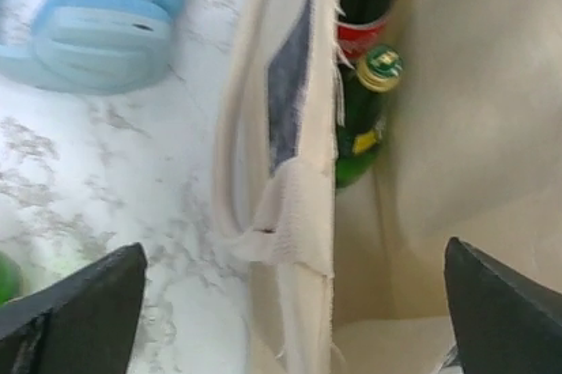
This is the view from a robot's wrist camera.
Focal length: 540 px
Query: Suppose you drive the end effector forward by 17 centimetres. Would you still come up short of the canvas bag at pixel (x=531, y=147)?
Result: Nope.
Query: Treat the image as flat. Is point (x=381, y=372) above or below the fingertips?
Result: In the image, point (x=381, y=372) is below the fingertips.
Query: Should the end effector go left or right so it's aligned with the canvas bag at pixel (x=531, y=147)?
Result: Should be right.
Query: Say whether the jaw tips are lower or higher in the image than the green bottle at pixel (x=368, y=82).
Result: The jaw tips are lower in the image.
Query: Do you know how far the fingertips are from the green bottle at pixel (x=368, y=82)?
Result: My estimate: 21.6 centimetres.
